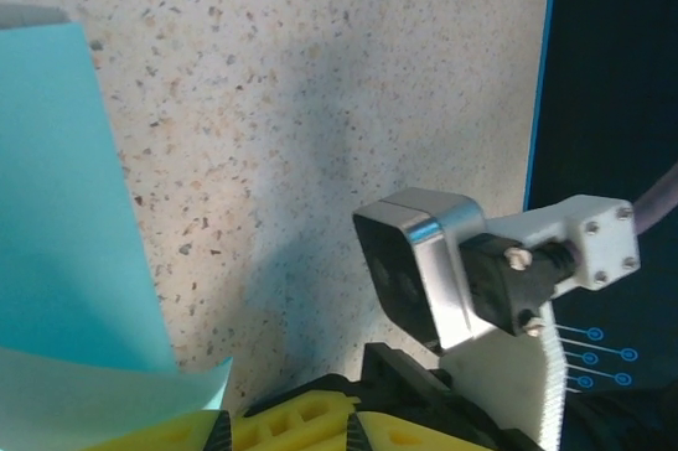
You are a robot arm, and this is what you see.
The gripper should point straight at the paper at pixel column 16, row 257. How far must it move in each in-plane direction?
55 mm left and 29 mm up, then it's aligned.
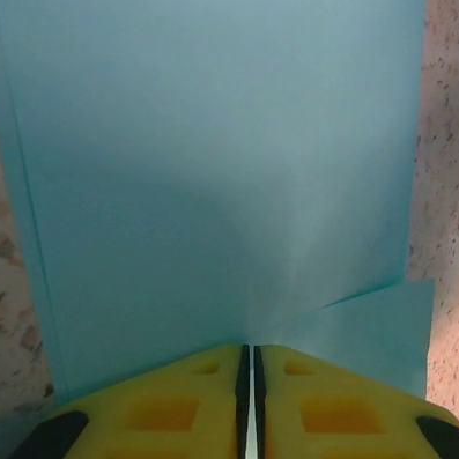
The gripper should point straight at the blue paper at pixel column 202, row 86. How far must it move in each in-plane direction?
8 mm left and 56 mm up, then it's aligned.
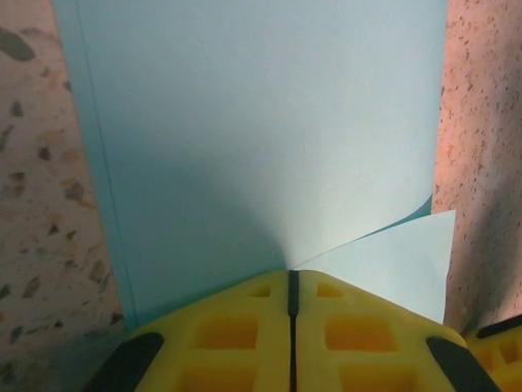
The gripper should point straight at the paper at pixel column 252, row 39. How far must it move in each in-plane direction?
8 mm left and 56 mm up, then it's aligned.
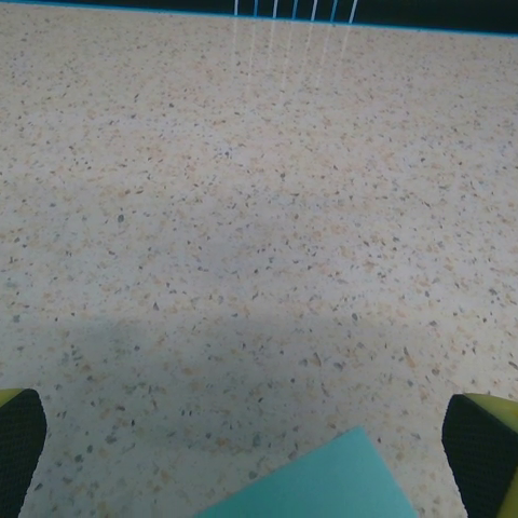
The gripper should point straight at the blue paper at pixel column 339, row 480. How far must it move in each in-plane direction?
35 mm right and 67 mm down, then it's aligned.
